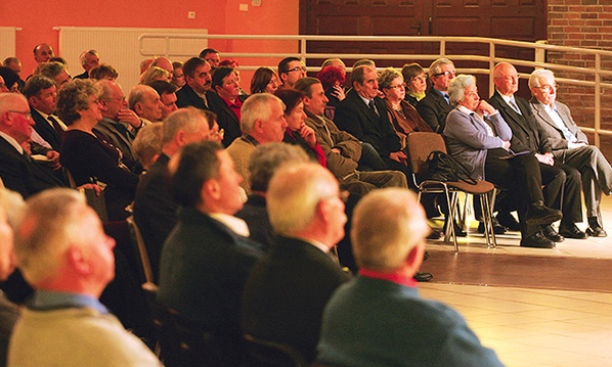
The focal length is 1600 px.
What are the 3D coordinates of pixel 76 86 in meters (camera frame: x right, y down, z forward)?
(-1.28, -0.54, 8.94)

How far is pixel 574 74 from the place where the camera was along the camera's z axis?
18.7 metres

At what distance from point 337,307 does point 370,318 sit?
12 cm

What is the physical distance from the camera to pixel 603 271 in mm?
10637

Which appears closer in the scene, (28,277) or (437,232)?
(28,277)

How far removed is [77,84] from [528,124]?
5.28m

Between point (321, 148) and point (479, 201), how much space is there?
9.49 feet

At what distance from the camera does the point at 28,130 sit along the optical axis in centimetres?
819

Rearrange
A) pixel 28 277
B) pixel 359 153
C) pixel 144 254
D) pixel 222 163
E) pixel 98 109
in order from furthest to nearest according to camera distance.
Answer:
pixel 359 153 > pixel 98 109 > pixel 144 254 > pixel 222 163 > pixel 28 277

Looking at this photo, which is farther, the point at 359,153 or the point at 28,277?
the point at 359,153

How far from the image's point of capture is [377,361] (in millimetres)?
3618

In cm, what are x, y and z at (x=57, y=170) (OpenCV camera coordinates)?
(-142, -8, 918)

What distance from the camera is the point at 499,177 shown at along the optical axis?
12463 millimetres

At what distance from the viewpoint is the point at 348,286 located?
376 centimetres

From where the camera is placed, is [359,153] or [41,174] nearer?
[41,174]

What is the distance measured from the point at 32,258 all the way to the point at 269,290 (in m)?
1.14

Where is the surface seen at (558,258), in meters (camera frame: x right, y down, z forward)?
(1.79, 0.53, 11.36)

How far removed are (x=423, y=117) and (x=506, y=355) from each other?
641cm

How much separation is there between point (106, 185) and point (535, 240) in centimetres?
443

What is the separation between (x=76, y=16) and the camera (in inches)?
852

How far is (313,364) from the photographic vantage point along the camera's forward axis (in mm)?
3761

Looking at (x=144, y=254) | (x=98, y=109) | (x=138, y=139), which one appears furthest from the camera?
(x=98, y=109)

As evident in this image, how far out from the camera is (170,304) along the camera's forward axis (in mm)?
4714
